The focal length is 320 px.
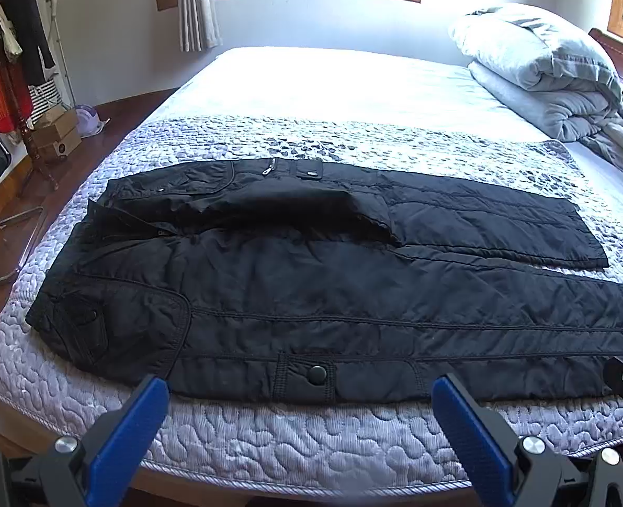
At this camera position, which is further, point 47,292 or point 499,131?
point 499,131

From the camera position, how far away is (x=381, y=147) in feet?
2.422

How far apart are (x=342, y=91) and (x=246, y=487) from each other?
114.8 centimetres

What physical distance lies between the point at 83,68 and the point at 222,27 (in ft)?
4.126

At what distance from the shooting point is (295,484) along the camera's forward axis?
25.9cm

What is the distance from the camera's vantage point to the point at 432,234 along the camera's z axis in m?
0.483

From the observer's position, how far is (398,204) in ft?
1.742

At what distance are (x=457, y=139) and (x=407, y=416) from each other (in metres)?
0.792

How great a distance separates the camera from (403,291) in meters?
0.396

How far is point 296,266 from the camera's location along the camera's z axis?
39.6 cm

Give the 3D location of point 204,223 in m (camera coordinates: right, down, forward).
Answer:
(-0.166, -0.049, 0.481)

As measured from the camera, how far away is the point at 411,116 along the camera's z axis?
91.6cm

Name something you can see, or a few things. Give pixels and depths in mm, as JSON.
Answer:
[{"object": "grey quilted bed cover", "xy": [298, 443], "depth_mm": 285}, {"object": "snap button", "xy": [317, 375], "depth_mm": 319}]

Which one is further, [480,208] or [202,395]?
[480,208]

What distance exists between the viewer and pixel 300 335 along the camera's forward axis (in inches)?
13.34

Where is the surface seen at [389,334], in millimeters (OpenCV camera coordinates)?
(91, 92, 353)

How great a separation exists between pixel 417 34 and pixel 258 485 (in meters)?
2.580
